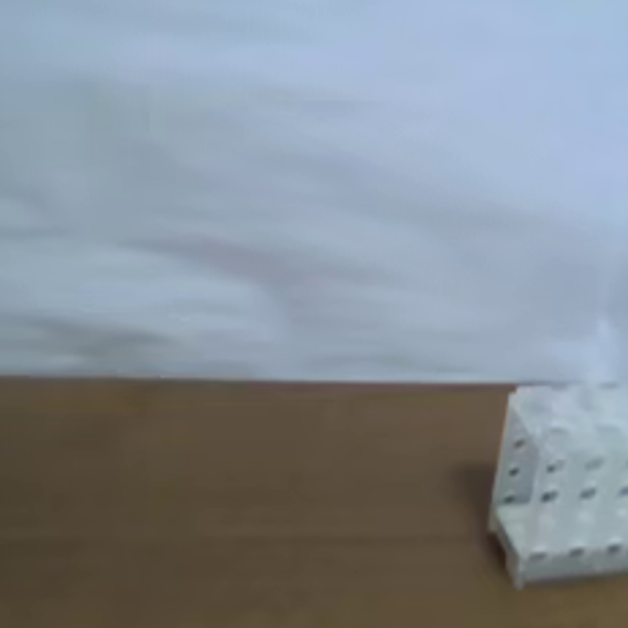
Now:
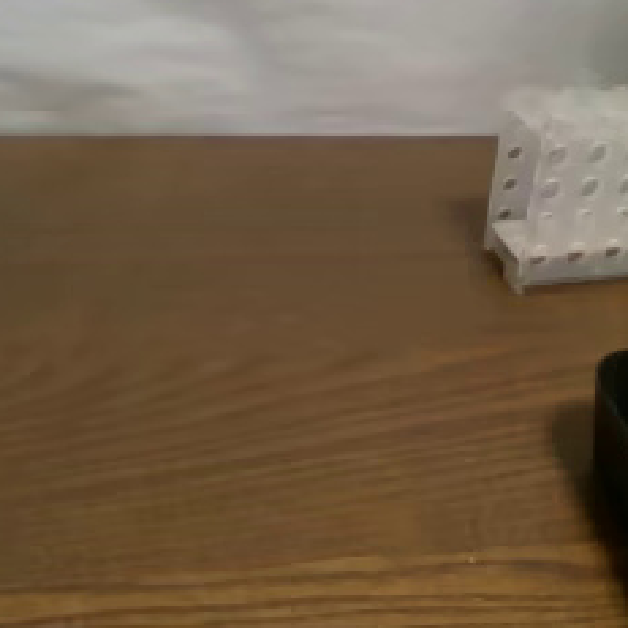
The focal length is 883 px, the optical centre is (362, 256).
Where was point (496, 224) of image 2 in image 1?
[500, 509]
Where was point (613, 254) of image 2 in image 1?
[614, 550]
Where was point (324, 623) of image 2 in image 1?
out of view
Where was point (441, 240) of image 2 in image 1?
[450, 520]
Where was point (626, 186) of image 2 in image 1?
[626, 490]
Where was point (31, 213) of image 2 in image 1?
[56, 476]
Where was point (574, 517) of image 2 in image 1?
out of view
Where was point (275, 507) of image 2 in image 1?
out of view
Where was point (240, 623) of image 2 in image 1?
out of view
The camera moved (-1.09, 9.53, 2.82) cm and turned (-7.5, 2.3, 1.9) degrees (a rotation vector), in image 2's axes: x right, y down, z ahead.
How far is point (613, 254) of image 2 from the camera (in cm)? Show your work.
Same point in image 1: (614, 550)
Lens distortion: small
Corrected for the turn = (614, 550) rotated by (7.5, -2.3, -1.9) degrees = (576, 416)
Disparity in y = 416 - 254 = 162 px
Pixels from centre = 416 - 256 = 160 px
Depth = (focal length * move down - pixels from centre * move ahead) / disparity = (883 * 9.53 - 160 * 2.82) / 162 = (8414.99 - 451.2) / 162 = 7963.79 / 162 = 49.2 cm
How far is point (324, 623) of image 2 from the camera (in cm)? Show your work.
Same point in image 1: out of view, so can't triangulate
Estimated depth: about 29.2 cm
